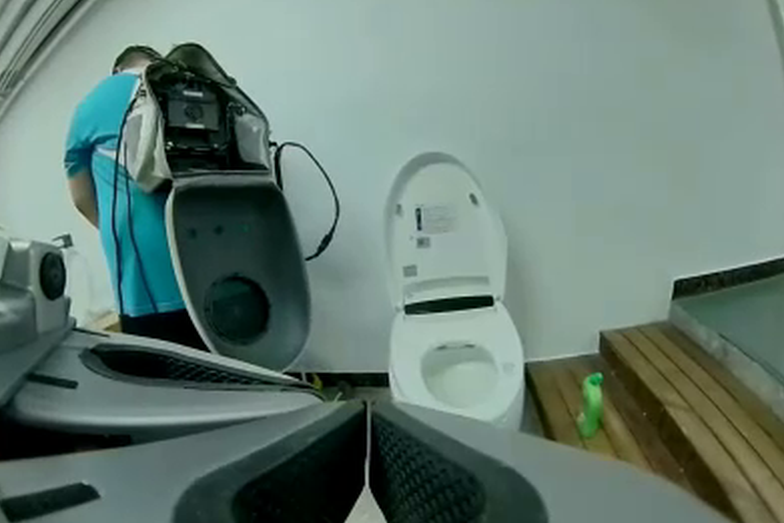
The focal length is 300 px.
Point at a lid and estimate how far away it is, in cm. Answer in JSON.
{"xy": [444, 235], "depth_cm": 102.4}
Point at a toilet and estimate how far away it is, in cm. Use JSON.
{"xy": [456, 345], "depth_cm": 90.8}
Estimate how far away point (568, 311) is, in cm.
108.5
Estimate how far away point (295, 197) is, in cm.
115.2
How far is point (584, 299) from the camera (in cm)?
105.9
